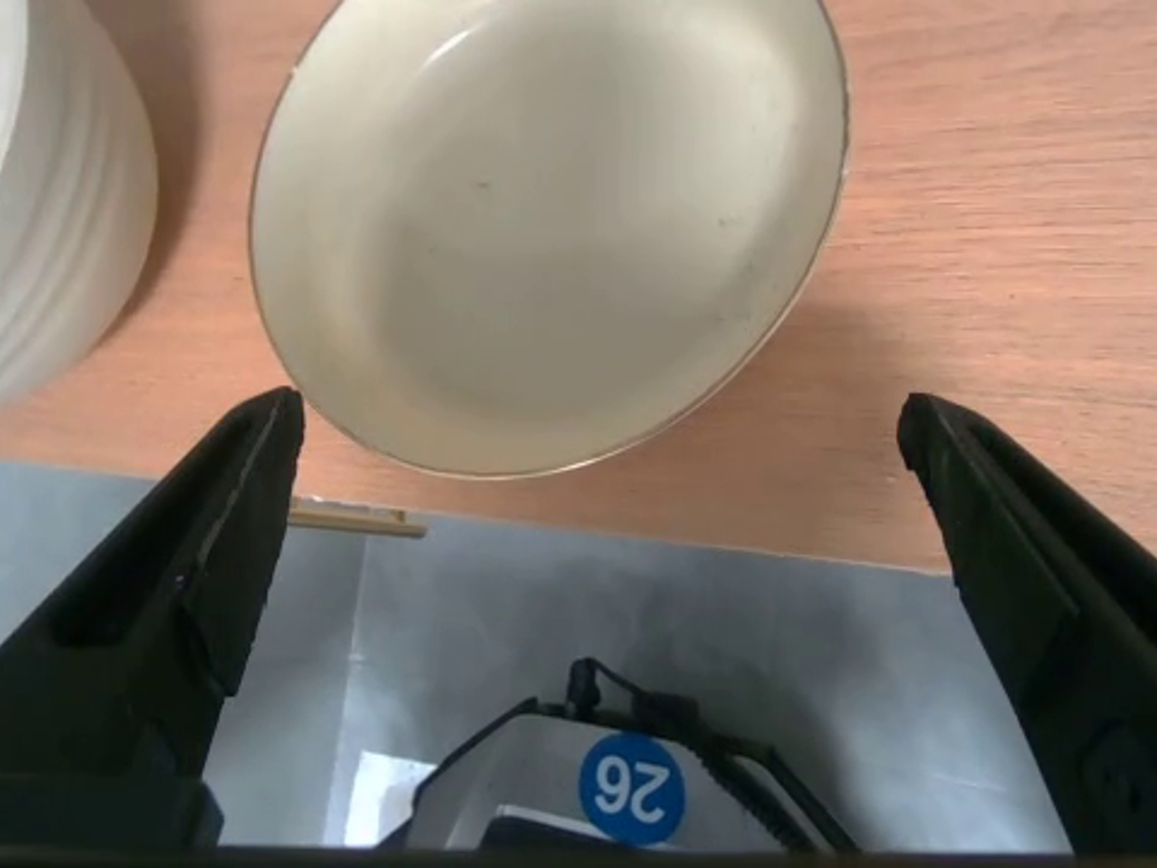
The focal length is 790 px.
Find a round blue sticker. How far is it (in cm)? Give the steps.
Location: (630, 772)
Edge pixels: (579, 789), (683, 789)
Apparent size = 683 − 579 = 104 px
True size ≈ 9.9 cm
Depth = focal length × true size ÷ apparent size = 790 × 9.9 ÷ 104 = 75.2 cm
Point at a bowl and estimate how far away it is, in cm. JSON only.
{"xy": [548, 167], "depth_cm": 21.5}
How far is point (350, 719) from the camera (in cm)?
108.9
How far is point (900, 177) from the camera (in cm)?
18.5
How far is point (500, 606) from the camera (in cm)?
102.0
